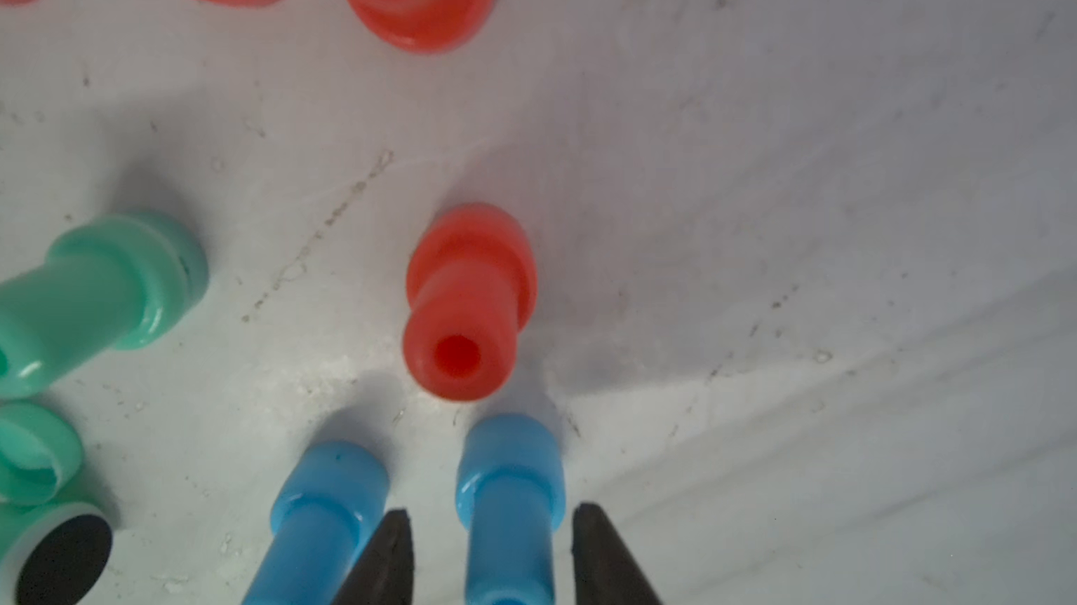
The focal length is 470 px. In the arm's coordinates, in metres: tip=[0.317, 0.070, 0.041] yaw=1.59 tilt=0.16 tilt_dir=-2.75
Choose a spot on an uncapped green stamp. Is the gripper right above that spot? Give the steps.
Uncapped green stamp: pixel (35, 557)
Spot straight below the gripper: (493, 524)
Gap right in the picture ≈ -0.116 m
Gap up in the picture ≈ -0.026 m
Picture right, in the arm's axes = (cos(yaw), sin(yaw)) = (cos(1.59), sin(1.59)) = (-0.019, 1.000)
Picture up, in the arm's axes = (-sin(yaw), cos(yaw)) = (-1.000, -0.019)
Move = gap right × picture right + gap up × picture up = -0.116 × (-0.019, 1.000) + (-0.026) × (-1.000, -0.019) = (0.028, -0.116) m
Goal = tip + move = (0.317, 0.070) + (0.028, -0.116) = (0.345, -0.046) m
Distance to move = √(0.028² + (-0.116)²) = 0.119 m
Lined up (within 0.02 m)? 0.119 ≥ 0.02, so no
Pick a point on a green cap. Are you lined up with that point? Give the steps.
Green cap: pixel (20, 451)
Spot straight below the gripper: (493, 524)
Gap right in the picture ≈ -0.131 m
Gap up in the picture ≈ -0.009 m (measured parallel to the ground, though from here the point appears above the landing spot)
Picture right, in the arm's axes = (cos(yaw), sin(yaw)) = (cos(1.59), sin(1.59)) = (-0.019, 1.000)
Picture up, in the arm's axes = (-sin(yaw), cos(yaw)) = (-1.000, -0.019)
Move = gap right × picture right + gap up × picture up = -0.131 × (-0.019, 1.000) + (-0.009) × (-1.000, -0.019) = (0.011, -0.131) m
Goal = tip + move = (0.317, 0.070) + (0.011, -0.131) = (0.328, -0.061) m
Distance to move = √(0.011² + (-0.131)²) = 0.131 m
Lined up (within 0.02 m)? 0.131 ≥ 0.02, so no
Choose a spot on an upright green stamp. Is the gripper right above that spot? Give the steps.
Upright green stamp: pixel (72, 306)
Spot straight below the gripper: (493, 524)
Gap right in the picture ≈ -0.074 m
Gap up in the picture ≈ 0.044 m
Picture right, in the arm's axes = (cos(yaw), sin(yaw)) = (cos(1.59), sin(1.59)) = (-0.019, 1.000)
Picture up, in the arm's axes = (-sin(yaw), cos(yaw)) = (-1.000, -0.019)
Move = gap right × picture right + gap up × picture up = -0.074 × (-0.019, 1.000) + 0.044 × (-1.000, -0.019) = (-0.043, -0.075) m
Goal = tip + move = (0.317, 0.070) + (-0.043, -0.075) = (0.274, -0.005) m
Distance to move = √((-0.043)² + (-0.075)²) = 0.086 m
Lined up (within 0.02 m)? 0.086 ≥ 0.02, so no
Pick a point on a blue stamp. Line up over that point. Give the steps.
Blue stamp: pixel (321, 545)
Spot straight below the gripper: (493, 524)
Gap right in the picture ≈ -0.038 m
Gap up in the picture ≈ -0.011 m
Picture right, in the arm's axes = (cos(yaw), sin(yaw)) = (cos(1.59), sin(1.59)) = (-0.019, 1.000)
Picture up, in the arm's axes = (-sin(yaw), cos(yaw)) = (-1.000, -0.019)
Move = gap right × picture right + gap up × picture up = -0.038 × (-0.019, 1.000) + (-0.011) × (-1.000, -0.019) = (0.012, -0.038) m
Goal = tip + move = (0.317, 0.070) + (0.012, -0.038) = (0.329, 0.032) m
Distance to move = √(0.012² + (-0.038)²) = 0.040 m
Lined up already (within 0.02 m)? 0.040 ≥ 0.02, so no
